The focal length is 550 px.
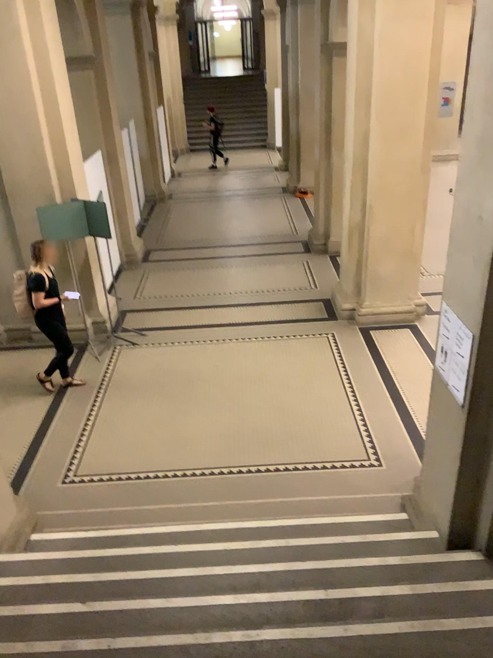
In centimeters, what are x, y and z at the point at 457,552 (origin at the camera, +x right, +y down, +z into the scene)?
(126, 137, 325)

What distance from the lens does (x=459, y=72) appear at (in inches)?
107

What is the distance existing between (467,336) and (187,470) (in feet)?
8.88

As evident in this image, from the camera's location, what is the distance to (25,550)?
3580 millimetres

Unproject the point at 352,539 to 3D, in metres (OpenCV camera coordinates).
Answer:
(0.68, 1.40, 3.52)

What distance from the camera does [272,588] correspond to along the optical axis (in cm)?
291

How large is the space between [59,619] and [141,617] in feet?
1.32

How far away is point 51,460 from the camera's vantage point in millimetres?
4879

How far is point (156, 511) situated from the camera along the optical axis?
4180 millimetres

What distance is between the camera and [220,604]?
9.15 ft

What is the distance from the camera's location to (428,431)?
11.0 feet

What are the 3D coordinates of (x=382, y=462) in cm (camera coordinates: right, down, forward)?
(116, 119, 461)

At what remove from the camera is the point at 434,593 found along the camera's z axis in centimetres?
281

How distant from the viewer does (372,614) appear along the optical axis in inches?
105

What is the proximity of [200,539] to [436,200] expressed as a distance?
2571 mm

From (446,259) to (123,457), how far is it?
3271 millimetres

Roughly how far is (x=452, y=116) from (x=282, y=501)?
2.93 m
